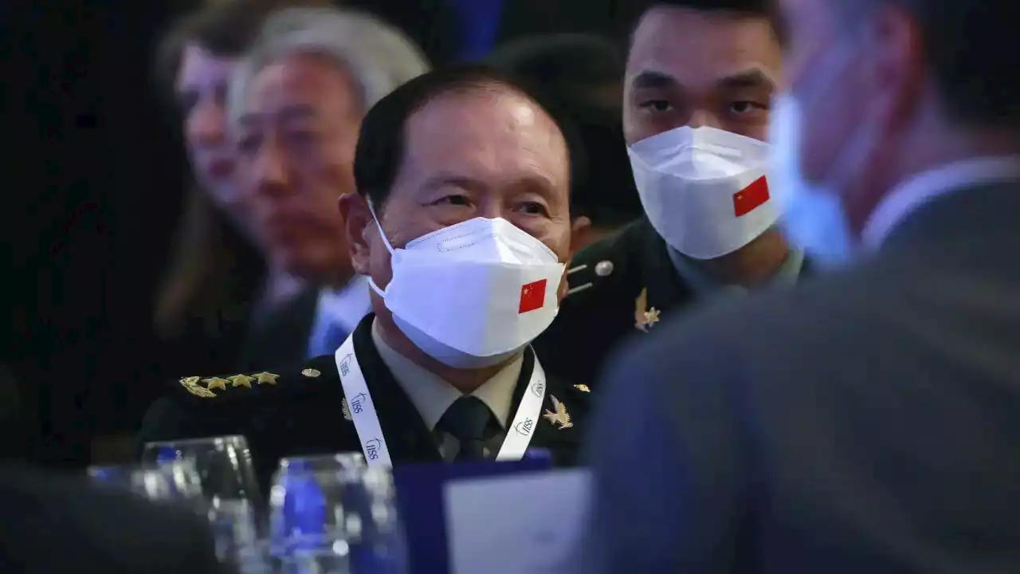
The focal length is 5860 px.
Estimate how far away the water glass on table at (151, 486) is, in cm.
433.0
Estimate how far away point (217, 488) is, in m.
4.38
